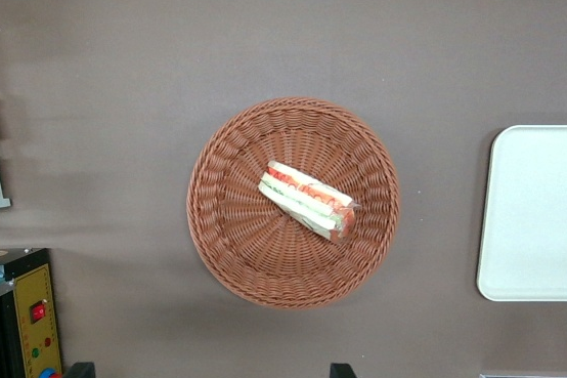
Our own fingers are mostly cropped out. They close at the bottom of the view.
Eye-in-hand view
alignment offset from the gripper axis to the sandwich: Right by 10.0 centimetres, then up by 4.6 centimetres.
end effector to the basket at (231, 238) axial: 44.3 centimetres.
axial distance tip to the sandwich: 38.0 centimetres.
